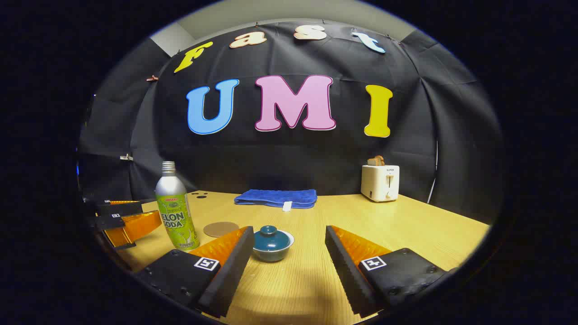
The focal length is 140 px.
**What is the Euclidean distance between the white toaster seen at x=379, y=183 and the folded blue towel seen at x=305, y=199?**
31.2 cm

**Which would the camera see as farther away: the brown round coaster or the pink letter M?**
The pink letter M

